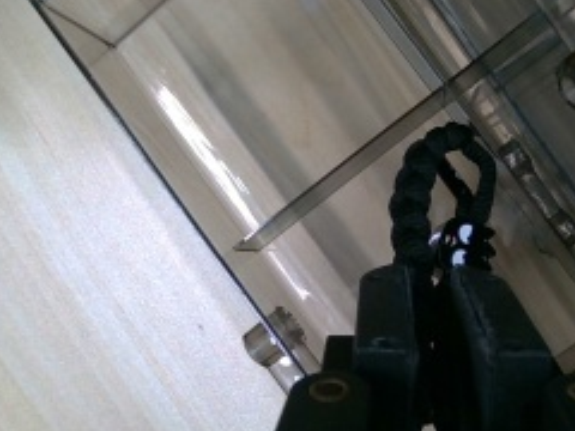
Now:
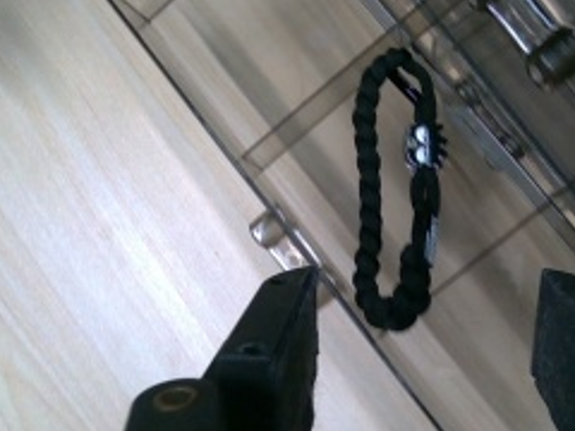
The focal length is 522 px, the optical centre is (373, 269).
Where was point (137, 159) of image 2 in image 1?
[102, 207]
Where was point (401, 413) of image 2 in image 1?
out of view
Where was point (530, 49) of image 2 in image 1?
out of view
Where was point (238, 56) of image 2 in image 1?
[228, 83]
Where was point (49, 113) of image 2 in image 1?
out of view
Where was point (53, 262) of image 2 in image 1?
[0, 329]
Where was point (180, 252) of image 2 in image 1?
[156, 325]
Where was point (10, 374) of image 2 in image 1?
out of view
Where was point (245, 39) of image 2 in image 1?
[238, 62]
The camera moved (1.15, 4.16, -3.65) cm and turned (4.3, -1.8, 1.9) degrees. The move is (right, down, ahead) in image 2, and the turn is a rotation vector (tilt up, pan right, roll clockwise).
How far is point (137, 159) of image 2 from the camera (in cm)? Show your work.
In image 1: (102, 207)
Lens distortion: small
Without the rotation = (102, 207) rotated by (-4.3, 1.8, -1.9) degrees = (123, 256)
Shift in y = 256 - 159 = 97 px
Pixels from centre = 256 - 269 = -13 px
Depth = (focal length * move down - pixels from centre * move ahead) / shift = (522 * 4.16 - (-13) * (-3.65)) / 97 = (2171.52 - 47.45) / 97 = 2124.07 / 97 = 21.9 cm
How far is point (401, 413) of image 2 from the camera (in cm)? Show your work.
In image 1: out of view, so can't triangulate
Depth by eye ~ 20.1 cm
